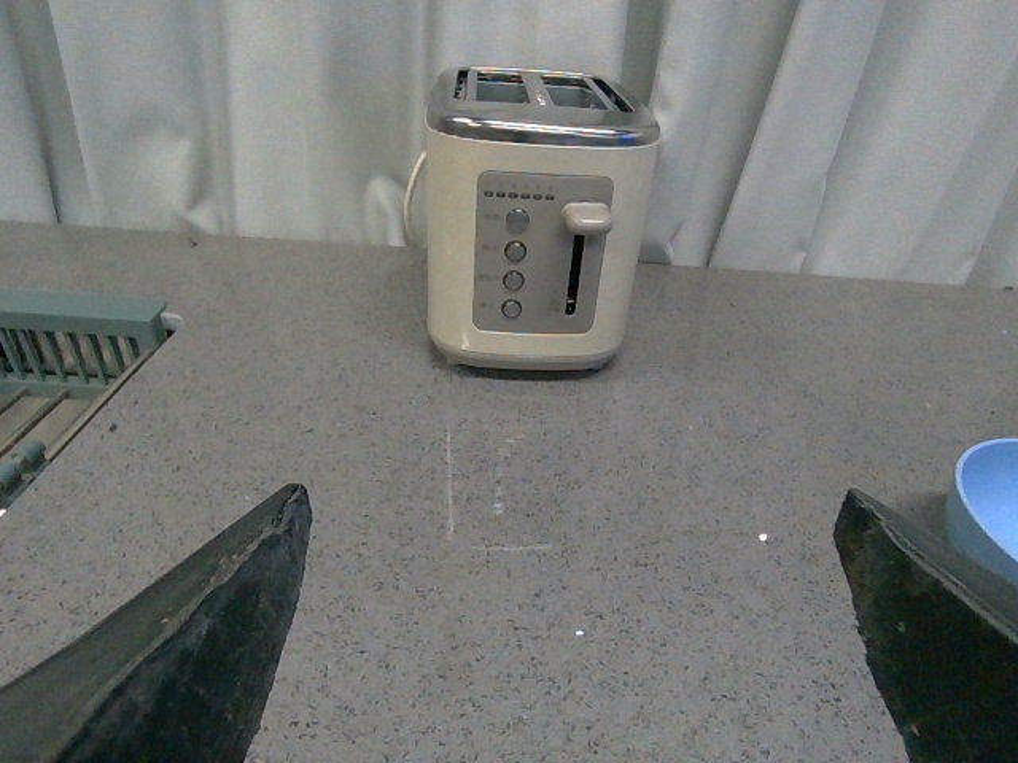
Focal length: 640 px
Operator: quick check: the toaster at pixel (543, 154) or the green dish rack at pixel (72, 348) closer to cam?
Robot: the toaster
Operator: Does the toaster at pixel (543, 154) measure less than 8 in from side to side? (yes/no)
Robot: yes
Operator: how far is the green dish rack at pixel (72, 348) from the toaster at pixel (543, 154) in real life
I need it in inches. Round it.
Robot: 18 in
